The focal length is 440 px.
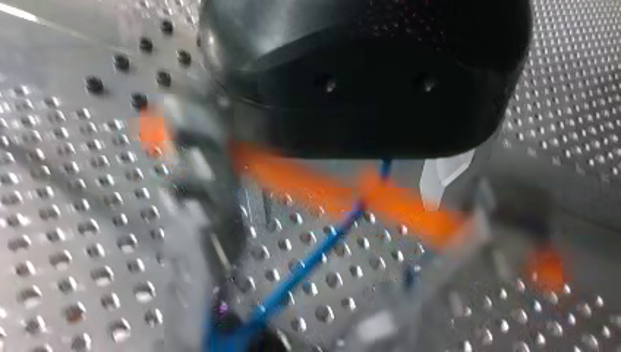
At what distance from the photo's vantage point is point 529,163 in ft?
1.095

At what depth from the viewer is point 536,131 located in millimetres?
367

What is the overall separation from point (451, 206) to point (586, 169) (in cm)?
14.0

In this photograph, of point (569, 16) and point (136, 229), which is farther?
point (569, 16)

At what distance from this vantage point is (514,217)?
289mm

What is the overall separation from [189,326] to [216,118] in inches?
5.63

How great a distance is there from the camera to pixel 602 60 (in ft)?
1.640

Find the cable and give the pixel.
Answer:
(322, 248)

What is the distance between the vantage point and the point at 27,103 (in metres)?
0.262

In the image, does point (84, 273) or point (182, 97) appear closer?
point (84, 273)

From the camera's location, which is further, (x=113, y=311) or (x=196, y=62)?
(x=196, y=62)

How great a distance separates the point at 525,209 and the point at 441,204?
61 mm

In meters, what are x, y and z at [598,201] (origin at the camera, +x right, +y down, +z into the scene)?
(0.204, 0.011, 0.321)

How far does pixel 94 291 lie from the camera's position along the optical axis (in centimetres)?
19.5

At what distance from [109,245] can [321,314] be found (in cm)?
10.6

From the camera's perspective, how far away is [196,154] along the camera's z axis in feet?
0.867

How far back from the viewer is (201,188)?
9.75 inches

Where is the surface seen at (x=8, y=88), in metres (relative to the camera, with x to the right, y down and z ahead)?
(-0.183, -0.058, 0.266)
